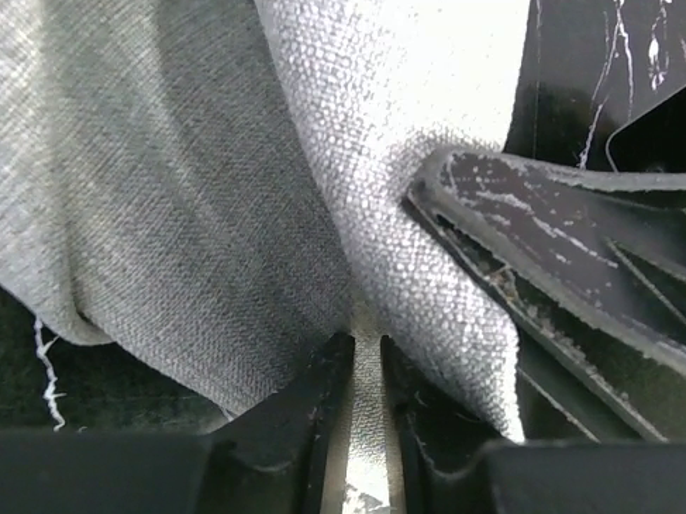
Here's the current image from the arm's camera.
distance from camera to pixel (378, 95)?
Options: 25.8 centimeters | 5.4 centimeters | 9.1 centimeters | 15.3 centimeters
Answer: 9.1 centimeters
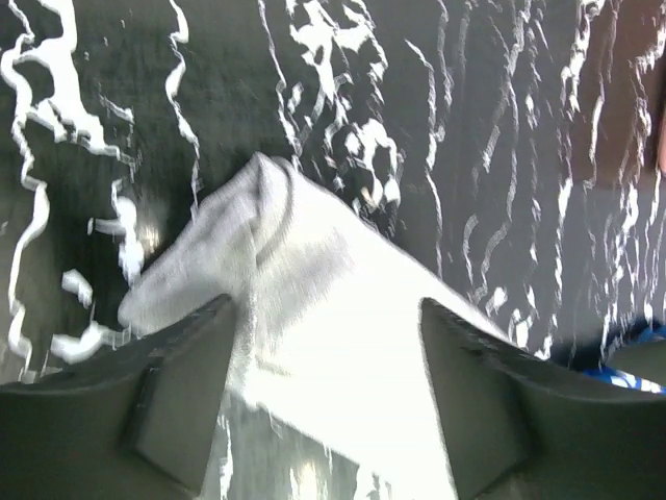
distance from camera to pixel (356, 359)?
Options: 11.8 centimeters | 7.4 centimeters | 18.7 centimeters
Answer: 18.7 centimeters
